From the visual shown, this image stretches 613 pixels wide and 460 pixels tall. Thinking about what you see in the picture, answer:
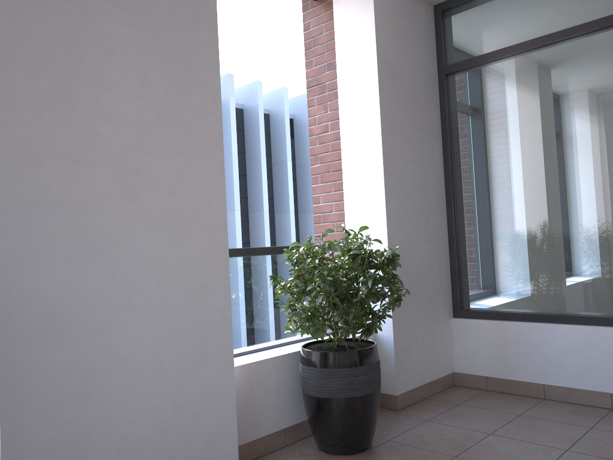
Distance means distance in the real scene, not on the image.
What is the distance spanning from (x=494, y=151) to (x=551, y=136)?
0.40 meters

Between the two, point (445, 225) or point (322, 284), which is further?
point (445, 225)

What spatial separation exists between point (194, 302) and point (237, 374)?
1.81 ft

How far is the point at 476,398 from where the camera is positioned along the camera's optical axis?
362 cm

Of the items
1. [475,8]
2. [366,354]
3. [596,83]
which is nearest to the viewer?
[366,354]

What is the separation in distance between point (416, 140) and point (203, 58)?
1834mm

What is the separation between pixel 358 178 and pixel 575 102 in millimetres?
1473

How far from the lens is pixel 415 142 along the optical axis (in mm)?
3786

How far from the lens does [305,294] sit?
9.17 ft

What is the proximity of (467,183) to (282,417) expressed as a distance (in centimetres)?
218

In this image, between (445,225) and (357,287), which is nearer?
(357,287)

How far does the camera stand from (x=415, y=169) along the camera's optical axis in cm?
376

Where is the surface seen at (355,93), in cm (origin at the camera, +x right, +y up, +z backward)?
(34, 93, -364)

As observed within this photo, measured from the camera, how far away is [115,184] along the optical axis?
7.04 ft

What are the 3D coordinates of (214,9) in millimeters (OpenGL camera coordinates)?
(-447, 1065, -2564)

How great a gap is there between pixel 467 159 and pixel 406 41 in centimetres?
97

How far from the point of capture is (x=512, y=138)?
12.2ft

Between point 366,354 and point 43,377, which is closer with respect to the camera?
point 43,377

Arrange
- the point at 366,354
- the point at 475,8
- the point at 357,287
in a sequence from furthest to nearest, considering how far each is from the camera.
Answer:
1. the point at 475,8
2. the point at 357,287
3. the point at 366,354

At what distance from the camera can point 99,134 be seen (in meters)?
2.11

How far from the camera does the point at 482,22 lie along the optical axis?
3851mm

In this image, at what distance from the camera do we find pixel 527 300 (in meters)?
3.65

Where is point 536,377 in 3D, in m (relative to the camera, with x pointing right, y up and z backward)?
(1.54, -0.98, -3.55)
